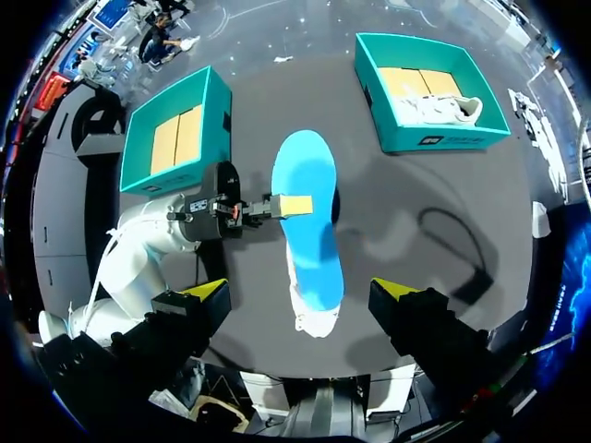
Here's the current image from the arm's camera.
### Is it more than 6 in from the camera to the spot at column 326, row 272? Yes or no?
Yes.

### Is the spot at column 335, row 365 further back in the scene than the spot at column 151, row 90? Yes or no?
No.

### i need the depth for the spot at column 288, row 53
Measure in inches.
19 in.

